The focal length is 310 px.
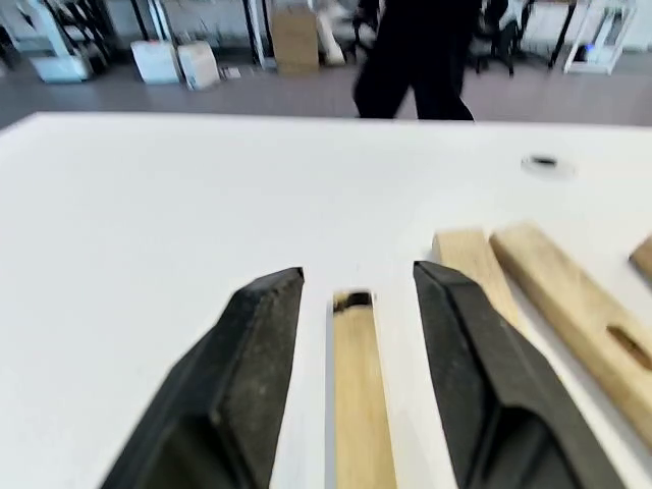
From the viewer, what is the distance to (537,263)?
204 millimetres

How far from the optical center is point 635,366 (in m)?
0.15

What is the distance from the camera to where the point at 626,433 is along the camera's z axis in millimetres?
150

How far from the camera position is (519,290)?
0.699 feet

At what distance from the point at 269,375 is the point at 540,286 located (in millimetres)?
186

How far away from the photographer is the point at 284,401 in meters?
0.08

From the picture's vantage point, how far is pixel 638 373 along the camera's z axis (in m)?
0.15

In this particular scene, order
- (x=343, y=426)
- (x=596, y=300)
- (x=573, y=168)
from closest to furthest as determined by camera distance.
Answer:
(x=343, y=426) < (x=596, y=300) < (x=573, y=168)

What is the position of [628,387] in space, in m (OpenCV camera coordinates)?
(0.138, 0.062, 0.149)

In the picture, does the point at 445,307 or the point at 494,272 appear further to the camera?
the point at 494,272

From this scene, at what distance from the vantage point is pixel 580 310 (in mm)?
178

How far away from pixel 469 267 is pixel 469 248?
1.9 cm

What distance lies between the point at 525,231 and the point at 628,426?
12.9cm

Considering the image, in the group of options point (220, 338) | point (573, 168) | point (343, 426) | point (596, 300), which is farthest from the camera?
point (573, 168)

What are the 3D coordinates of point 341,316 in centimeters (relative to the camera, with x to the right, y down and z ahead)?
(-0.2, 3.1, 17.2)

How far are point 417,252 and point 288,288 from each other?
0.581 feet

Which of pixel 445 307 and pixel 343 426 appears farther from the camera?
pixel 343 426

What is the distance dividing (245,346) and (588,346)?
7.37 inches

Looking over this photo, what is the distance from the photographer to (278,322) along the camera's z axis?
0.08 meters

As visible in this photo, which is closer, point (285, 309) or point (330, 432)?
point (285, 309)

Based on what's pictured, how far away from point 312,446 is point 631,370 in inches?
6.37

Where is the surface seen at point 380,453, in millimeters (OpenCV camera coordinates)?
(14, 79, 126)

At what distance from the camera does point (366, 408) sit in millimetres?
138
